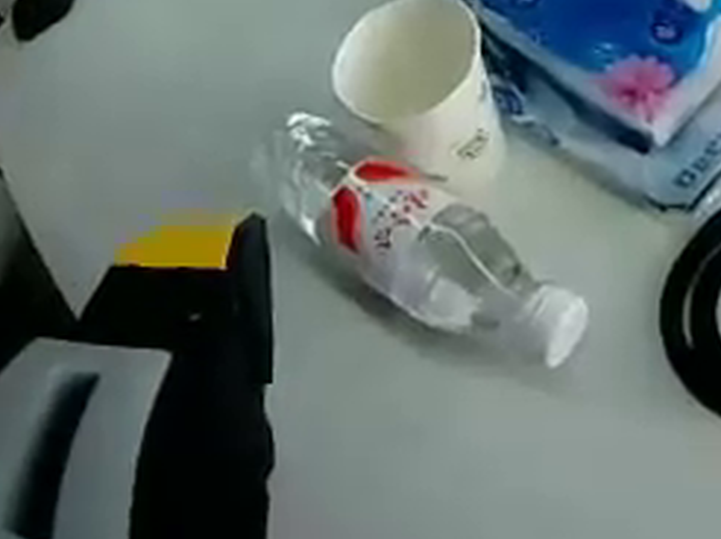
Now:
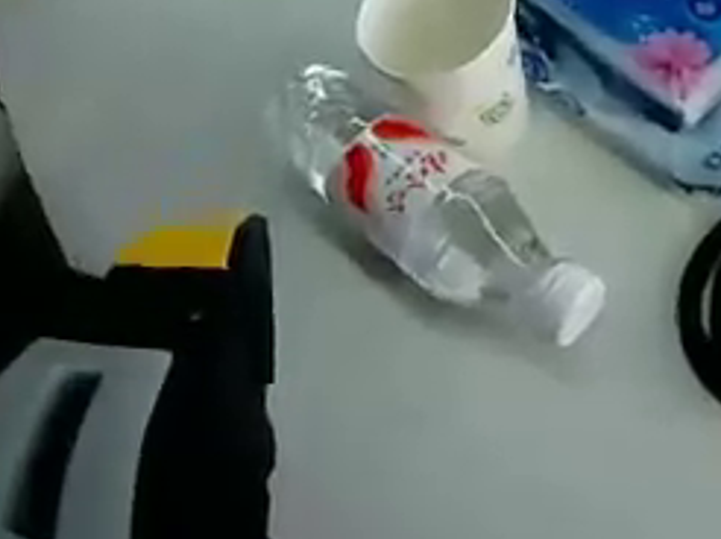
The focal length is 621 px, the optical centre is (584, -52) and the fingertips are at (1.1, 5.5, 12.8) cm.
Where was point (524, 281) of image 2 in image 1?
[511, 307]
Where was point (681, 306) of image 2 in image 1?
[663, 318]
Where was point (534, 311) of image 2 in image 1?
[522, 336]
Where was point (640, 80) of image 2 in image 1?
[608, 107]
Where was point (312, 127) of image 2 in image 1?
[299, 174]
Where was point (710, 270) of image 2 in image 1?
[689, 283]
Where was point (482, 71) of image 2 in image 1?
[454, 110]
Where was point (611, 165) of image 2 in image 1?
[586, 190]
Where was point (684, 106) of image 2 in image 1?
[652, 129]
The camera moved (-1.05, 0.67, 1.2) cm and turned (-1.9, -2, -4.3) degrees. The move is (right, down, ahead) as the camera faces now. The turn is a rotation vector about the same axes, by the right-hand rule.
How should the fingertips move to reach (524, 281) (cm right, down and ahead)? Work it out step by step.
Same point in image 1: (511, 307)
Lens distortion: too large to triangulate
Depth ~ 22.5 cm
Right of the camera ~ -2.4 cm
Down from the camera ~ 13.5 cm
From the fingertips = (right, down, depth) - fingertips = (-2.4, 13.5, 22.5) - (1.1, 5.5, 12.8) = (-3.5, 8.0, 9.7) cm
Between the fingers? no
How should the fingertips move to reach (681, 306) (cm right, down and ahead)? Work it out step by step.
Same point in image 1: (663, 318)
Lens distortion: too large to triangulate
Depth ~ 22.5 cm
Right of the camera ~ 4.0 cm
Down from the camera ~ 14.9 cm
From the fingertips = (right, down, depth) - fingertips = (4.0, 14.9, 22.5) - (1.1, 5.5, 12.8) = (2.9, 9.4, 9.7) cm
Between the fingers? no
